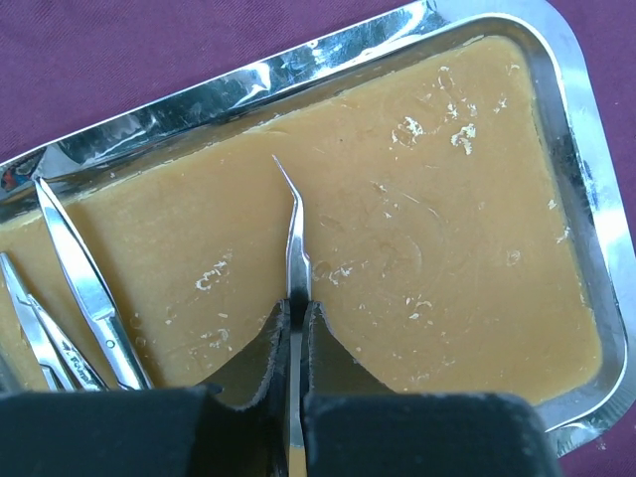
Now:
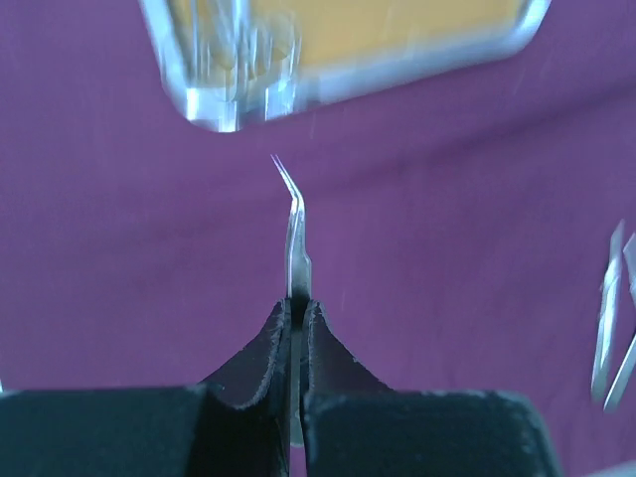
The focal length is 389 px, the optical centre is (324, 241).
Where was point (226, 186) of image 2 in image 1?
out of view
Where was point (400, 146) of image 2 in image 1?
out of view
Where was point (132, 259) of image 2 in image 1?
out of view
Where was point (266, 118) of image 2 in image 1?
out of view
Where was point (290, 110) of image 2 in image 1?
out of view
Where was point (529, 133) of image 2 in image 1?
out of view
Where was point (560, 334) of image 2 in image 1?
out of view
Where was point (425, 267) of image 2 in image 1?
out of view
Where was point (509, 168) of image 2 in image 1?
out of view
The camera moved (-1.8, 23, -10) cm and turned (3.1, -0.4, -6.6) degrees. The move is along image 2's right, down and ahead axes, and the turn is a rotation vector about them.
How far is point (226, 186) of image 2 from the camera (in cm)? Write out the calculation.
In image 1: out of view, so can't triangulate
Estimated depth ~ 26.6 cm
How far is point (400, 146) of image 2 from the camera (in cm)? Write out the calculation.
In image 1: out of view, so can't triangulate
Estimated depth ~ 27.2 cm
